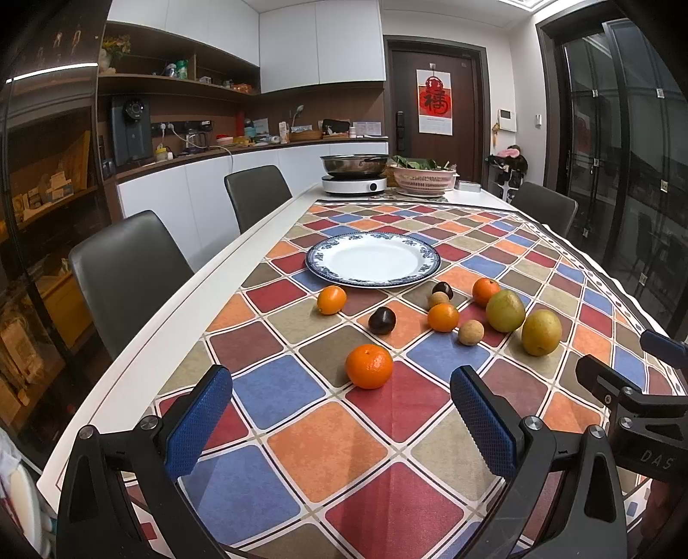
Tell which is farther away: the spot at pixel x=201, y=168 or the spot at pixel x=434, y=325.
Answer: the spot at pixel x=201, y=168
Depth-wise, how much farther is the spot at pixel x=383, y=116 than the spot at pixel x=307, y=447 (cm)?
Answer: approximately 172.4 cm
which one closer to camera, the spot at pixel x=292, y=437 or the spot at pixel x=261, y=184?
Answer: the spot at pixel x=292, y=437
